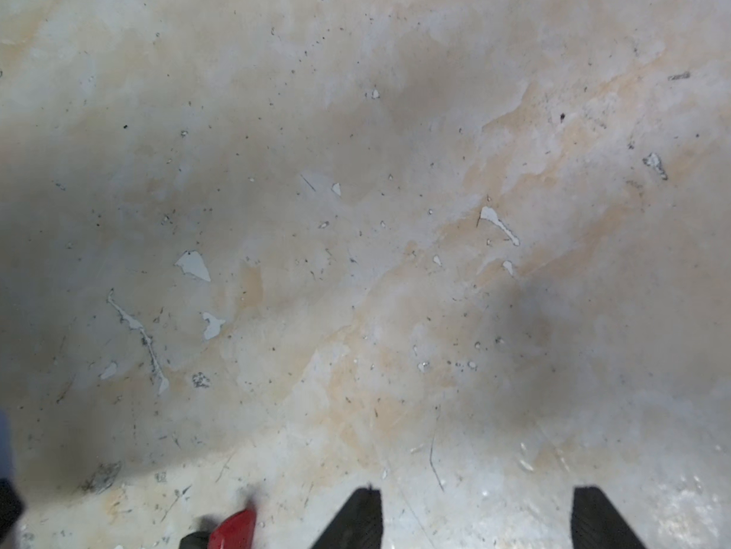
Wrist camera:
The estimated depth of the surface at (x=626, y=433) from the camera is 0.124 m.
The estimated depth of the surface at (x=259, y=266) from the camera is 0.196 m.
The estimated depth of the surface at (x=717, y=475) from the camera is 0.111 m.
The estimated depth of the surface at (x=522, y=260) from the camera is 0.147 m.
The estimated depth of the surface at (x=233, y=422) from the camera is 0.191 m.
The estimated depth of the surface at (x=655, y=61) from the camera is 0.136 m.
